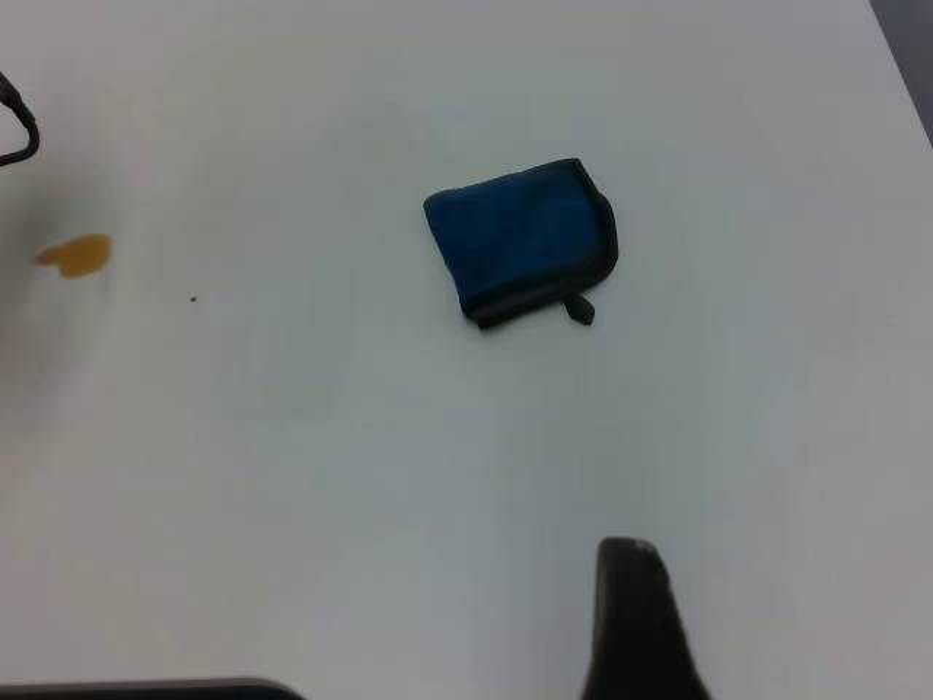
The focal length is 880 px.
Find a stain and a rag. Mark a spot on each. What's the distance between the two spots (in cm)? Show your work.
Stain: at (76, 255), depth ≈ 60.5 cm
Rag: at (518, 234), depth ≈ 57.4 cm
Offset across the image ≈ 29.7 cm
Depth offset = 60.5 − 57.4 = 3.1 cm
Total distance = √(offset across the image² + depth offset²) = √(29.7² + 3.1²) = 29.9 cm
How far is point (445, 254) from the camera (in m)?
0.570
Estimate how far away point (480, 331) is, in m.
0.557
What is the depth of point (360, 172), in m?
0.634
